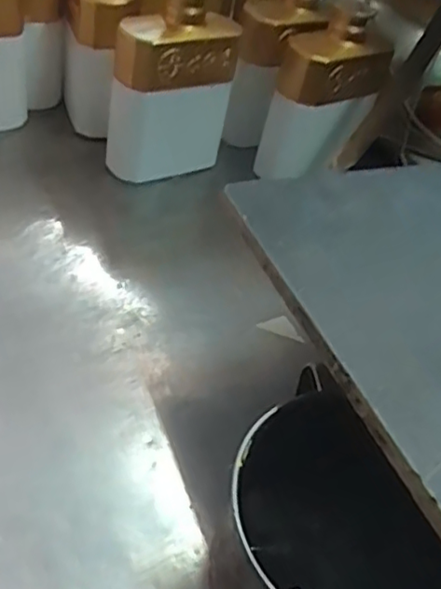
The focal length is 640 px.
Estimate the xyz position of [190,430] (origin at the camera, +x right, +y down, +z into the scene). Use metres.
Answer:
(-0.020, 0.089, 0.419)

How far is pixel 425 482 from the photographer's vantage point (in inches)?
10.40

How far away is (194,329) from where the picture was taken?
1.568 feet

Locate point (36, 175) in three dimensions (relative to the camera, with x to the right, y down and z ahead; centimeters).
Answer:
(-17.2, -11.2, 60.0)

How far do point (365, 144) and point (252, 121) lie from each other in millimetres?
111

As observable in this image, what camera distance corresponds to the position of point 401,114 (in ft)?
1.868

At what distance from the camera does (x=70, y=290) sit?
47.4 centimetres

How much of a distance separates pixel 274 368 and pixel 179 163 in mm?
241

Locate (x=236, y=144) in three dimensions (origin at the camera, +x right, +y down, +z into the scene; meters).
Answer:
(0.015, -0.145, 0.626)

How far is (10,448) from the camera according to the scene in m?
0.378

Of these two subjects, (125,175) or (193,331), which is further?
(125,175)

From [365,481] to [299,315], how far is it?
103mm

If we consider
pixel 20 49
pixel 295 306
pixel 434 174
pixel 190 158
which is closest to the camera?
pixel 295 306

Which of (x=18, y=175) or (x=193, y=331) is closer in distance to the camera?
(x=193, y=331)

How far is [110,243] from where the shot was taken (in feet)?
1.798

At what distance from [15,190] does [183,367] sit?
9.99 inches

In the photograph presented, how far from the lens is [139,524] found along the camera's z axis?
1.184 feet

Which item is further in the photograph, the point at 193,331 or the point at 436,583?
the point at 193,331

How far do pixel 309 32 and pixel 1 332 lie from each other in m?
0.368

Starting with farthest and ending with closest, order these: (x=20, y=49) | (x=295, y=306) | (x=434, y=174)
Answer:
(x=20, y=49) > (x=434, y=174) > (x=295, y=306)

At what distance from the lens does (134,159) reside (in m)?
0.573

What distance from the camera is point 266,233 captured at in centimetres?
37.5

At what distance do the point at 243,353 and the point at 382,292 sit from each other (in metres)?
0.134
